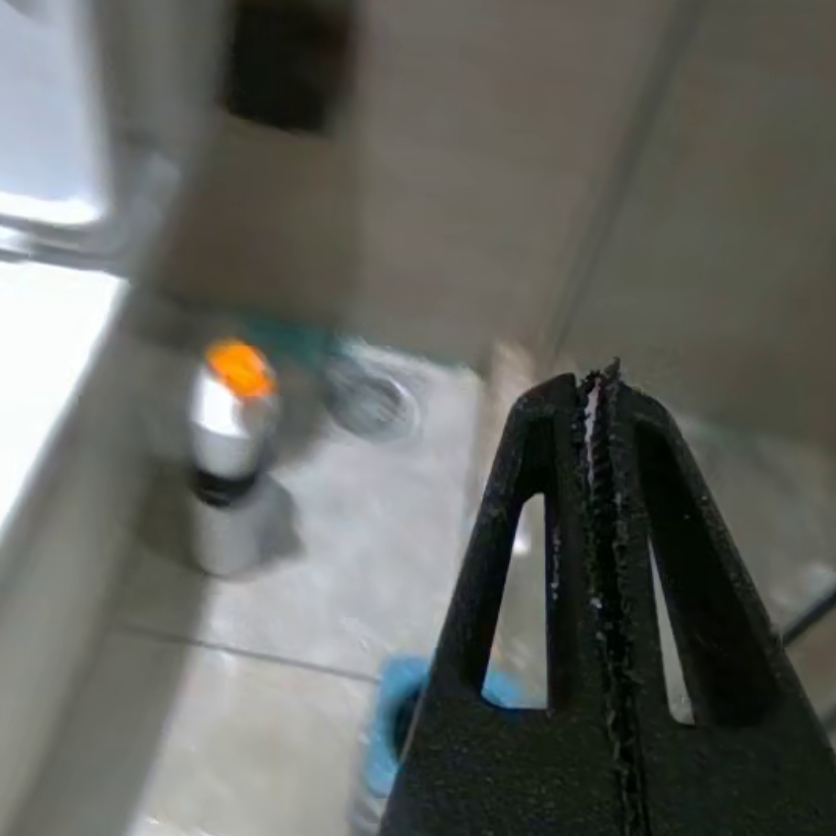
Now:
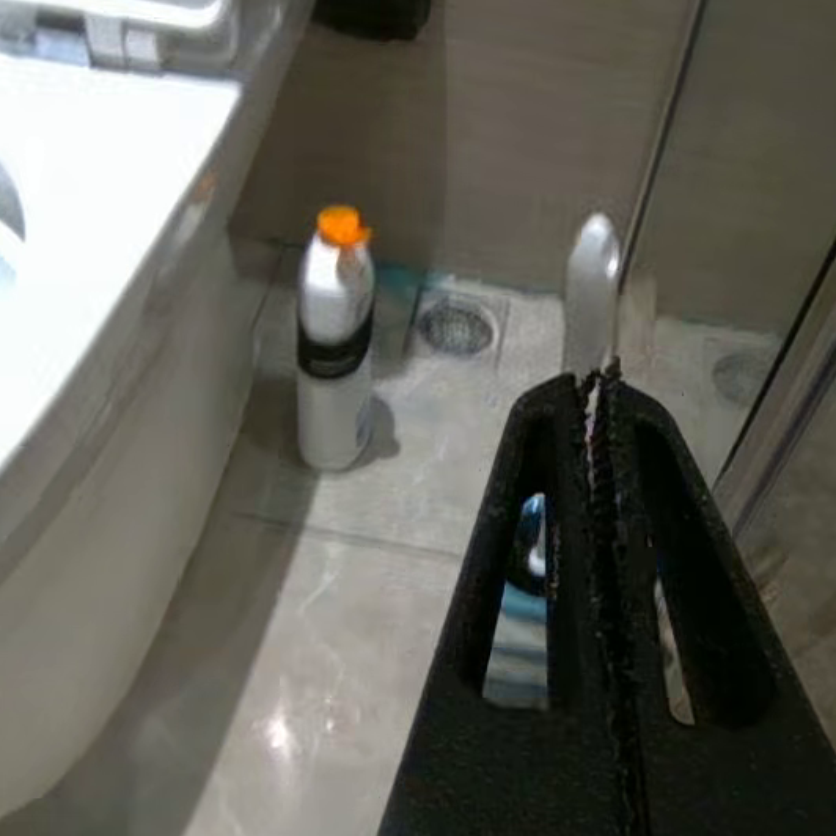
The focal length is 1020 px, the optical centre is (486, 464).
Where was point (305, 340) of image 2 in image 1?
[198, 470]
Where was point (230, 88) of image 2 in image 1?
[106, 274]
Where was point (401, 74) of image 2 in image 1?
[309, 159]
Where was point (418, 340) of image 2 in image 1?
[327, 418]
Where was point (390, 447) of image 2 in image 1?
[293, 545]
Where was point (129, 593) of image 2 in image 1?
[3, 748]
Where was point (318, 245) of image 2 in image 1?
[212, 386]
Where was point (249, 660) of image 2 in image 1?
[134, 797]
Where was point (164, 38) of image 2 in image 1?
[27, 228]
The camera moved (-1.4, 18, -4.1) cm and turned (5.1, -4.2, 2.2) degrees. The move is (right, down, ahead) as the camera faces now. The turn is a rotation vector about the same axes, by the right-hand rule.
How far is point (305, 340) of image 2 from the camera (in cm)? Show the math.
Match in image 1: (198, 470)
Lens distortion: small
Without the rotation = (198, 470) rotated by (-5.1, 4.2, -2.2) degrees = (278, 570)
Disparity in y = 570 - 340 = 230 px
Pixels from centre = 570 - 464 = 106 px
Depth = (focal length * move down - pixels from centre * move ahead) / disparity = (1020 * 18 - 106 * (-4.1)) / 230 = (18360 - (-434.6)) / 230 = 18794.6 / 230 = 81.7 cm
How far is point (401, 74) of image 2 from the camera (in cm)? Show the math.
Match in image 1: (309, 159)
Lens distortion: small
Without the rotation = (309, 159) rotated by (-5.1, 4.2, -2.2) degrees = (379, 263)
Disparity in y = 263 - 74 = 189 px
Pixels from centre = 263 - 464 = -201 px
Depth = (focal length * move down - pixels from centre * move ahead) / disparity = (1020 * 18 - (-201) * (-4.1)) / 189 = (18360 - 824.1) / 189 = 17535.9 / 189 = 92.8 cm
